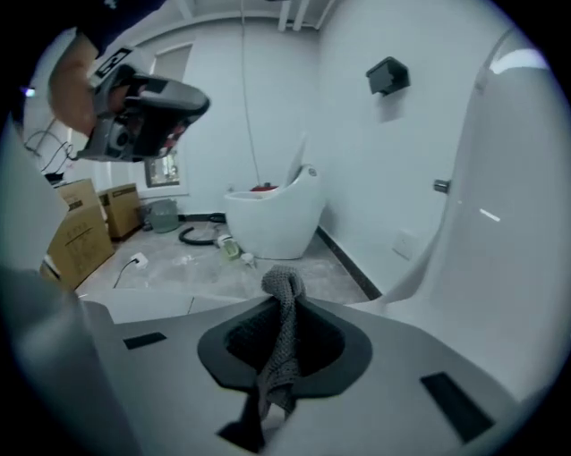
Q1. Work out how far the cloth at (282, 343) is from the camera's viewpoint. A rough figure will do. Answer in a sentence.
A1. The z-distance from the camera to the cloth at (282, 343) is 8 cm.

Q2. Can you tell if point (200, 161) is closer to the camera than point (297, 239)? True or false?
A2. false

Q3. What's the camera depth reading for point (215, 190)? A rough figure will do. Answer in a sentence.
A3. Point (215, 190) lies at roughly 154 cm from the camera.

Q4. What's farther from the viewpoint: point (346, 226) or point (284, 152)? Answer in a sentence.
A4. In this photo, of point (346, 226) and point (284, 152), the more distant one is point (284, 152).

